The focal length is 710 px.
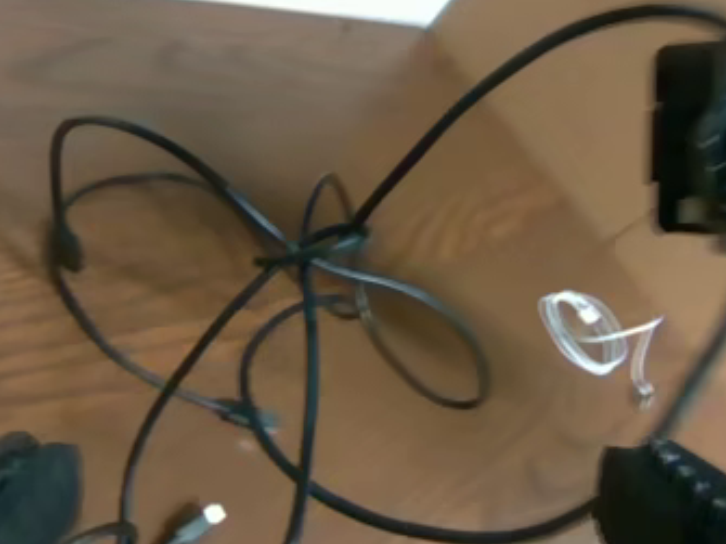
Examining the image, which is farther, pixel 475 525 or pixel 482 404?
pixel 482 404

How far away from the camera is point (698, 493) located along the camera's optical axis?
0.264ft

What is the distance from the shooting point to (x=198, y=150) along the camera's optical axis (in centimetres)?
55.3

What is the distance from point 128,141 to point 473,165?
18.42 inches

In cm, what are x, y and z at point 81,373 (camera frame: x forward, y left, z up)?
(38.0, 15.3, -5.5)

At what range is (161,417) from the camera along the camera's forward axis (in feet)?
1.299

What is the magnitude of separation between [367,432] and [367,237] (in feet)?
0.562

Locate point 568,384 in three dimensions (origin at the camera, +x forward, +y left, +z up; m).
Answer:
(0.691, -0.198, -0.108)

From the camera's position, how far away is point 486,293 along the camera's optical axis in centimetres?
69.6

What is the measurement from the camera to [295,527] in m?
0.403

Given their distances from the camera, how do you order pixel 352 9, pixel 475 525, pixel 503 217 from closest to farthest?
pixel 475 525 < pixel 503 217 < pixel 352 9

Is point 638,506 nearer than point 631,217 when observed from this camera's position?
Yes

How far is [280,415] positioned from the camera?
451 millimetres

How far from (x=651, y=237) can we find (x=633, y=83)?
0.676 ft

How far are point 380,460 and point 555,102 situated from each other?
67.3cm

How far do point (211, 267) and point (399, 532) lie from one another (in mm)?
213

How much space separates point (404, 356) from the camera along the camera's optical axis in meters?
0.561

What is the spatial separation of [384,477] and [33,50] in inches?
15.58

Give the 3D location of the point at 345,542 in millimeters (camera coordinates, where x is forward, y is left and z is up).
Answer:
(424, 11, -160)

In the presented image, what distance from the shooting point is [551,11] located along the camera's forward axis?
95.3cm

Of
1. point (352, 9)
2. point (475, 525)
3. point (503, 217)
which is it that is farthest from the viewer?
point (352, 9)

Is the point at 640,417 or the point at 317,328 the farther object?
the point at 640,417

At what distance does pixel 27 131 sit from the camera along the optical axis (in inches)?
17.90
